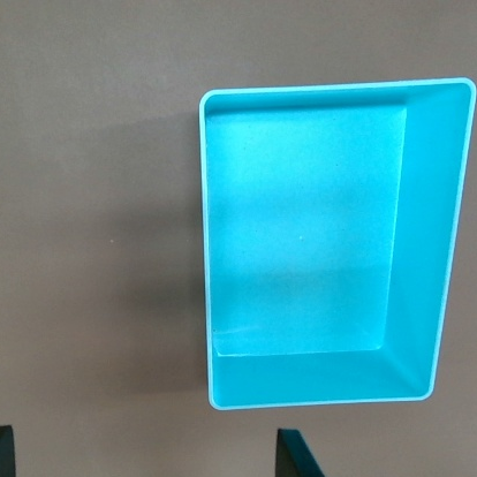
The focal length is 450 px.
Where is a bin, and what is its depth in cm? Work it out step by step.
Location: (438, 229)
Edge pixels: (204, 248), (455, 240)
Size in pixels = sqrt((455 - 204)^2 + (248 - 240)^2) = 251 px
Real size ≈ 25.8 cm
Distance from the camera = focal length * real size / size in pixels = 450 * 25.8 / 251 = 46.3 cm
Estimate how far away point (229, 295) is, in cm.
54.7
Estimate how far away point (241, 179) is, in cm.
50.5
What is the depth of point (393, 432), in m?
0.609
